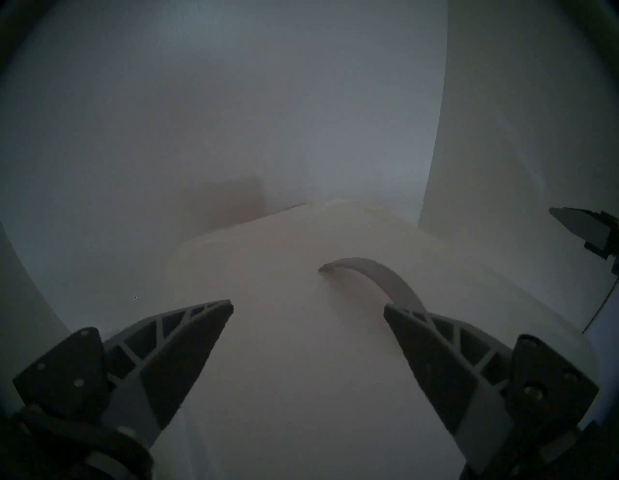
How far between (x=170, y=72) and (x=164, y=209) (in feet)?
0.723

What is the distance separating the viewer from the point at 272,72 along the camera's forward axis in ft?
1.198

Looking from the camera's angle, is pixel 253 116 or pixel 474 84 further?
pixel 474 84

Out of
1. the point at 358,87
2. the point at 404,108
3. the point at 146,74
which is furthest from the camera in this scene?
the point at 404,108

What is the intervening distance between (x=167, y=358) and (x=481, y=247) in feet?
2.311

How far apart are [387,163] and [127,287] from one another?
2.104 ft

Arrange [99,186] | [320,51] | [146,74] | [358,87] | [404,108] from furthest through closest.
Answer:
[404,108] > [358,87] > [320,51] > [99,186] > [146,74]

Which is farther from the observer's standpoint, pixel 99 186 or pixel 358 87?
pixel 358 87

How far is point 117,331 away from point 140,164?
37.4cm

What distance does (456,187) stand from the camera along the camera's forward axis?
0.590 meters

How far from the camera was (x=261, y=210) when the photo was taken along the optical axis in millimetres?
482

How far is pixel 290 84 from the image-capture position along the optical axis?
38.7 centimetres

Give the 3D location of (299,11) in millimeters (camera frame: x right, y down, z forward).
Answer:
(-14, -375, 327)

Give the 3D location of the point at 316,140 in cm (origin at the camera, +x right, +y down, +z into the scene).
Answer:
(1.7, -19.6, 46.1)

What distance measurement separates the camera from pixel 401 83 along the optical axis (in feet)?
1.555

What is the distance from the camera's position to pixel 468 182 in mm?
555

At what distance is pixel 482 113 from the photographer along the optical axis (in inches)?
18.22

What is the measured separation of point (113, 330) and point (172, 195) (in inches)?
13.47

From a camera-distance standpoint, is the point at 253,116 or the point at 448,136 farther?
the point at 448,136

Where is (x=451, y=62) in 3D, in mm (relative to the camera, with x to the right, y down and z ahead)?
(343, -424, 478)

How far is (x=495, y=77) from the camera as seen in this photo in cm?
40.3

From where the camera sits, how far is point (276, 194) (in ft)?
1.576
